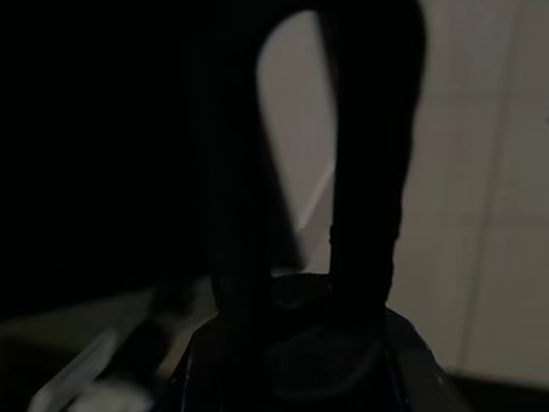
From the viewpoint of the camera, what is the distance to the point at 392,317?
86 millimetres

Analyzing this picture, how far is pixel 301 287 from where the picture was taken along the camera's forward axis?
0.084 meters

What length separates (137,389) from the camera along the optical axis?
816mm

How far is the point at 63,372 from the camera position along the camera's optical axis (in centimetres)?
88.0

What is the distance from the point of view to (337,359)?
0.077 m

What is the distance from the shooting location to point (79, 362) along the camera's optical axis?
0.873 meters

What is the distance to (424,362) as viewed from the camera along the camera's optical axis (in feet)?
0.258

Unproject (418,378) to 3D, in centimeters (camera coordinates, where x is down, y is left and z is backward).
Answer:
(2.3, -1.9, -7.6)

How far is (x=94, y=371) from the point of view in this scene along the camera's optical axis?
83.7cm

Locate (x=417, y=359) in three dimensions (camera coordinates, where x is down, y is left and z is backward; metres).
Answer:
(0.021, -0.019, -0.078)

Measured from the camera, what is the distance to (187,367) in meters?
0.078
